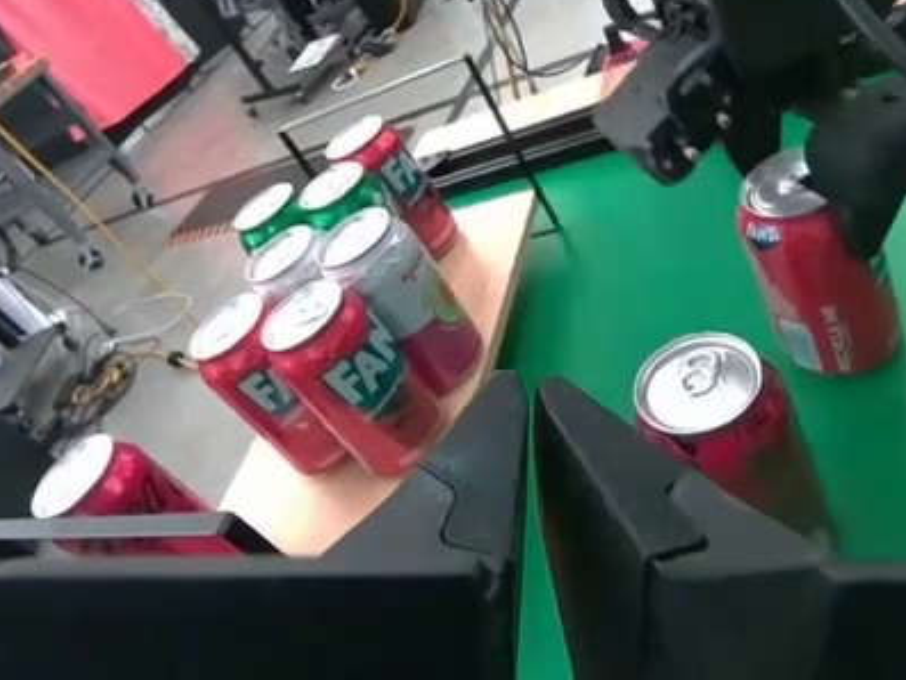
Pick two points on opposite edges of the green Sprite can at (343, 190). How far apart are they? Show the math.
Physical size ≈ 6.1 cm
Opposite edges: (299, 209), (377, 177)
Size in pixels = √((377 - 299)² + (209 - 177)²) = 84 px
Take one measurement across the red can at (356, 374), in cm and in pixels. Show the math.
Physical size ≈ 5.9 cm
Opposite edges: (315, 411), (394, 342)
Size in pixels = √((394 - 315)² + (411 - 342)²) = 105 px
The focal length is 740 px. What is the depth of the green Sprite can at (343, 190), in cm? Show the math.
Distance from the camera = focal length × physical size / size in pixels = 740 × 6.1 / 84 = 53.7 cm
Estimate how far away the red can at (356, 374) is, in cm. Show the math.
Distance from the camera = focal length × physical size / size in pixels = 740 × 5.9 / 105 = 41.6 cm
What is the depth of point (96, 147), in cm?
448.6
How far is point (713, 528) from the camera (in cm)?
6.2
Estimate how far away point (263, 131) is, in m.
4.229
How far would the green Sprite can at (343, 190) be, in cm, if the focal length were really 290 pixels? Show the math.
Distance from the camera = focal length × physical size / size in pixels = 290 × 6.1 / 84 = 21.1 cm
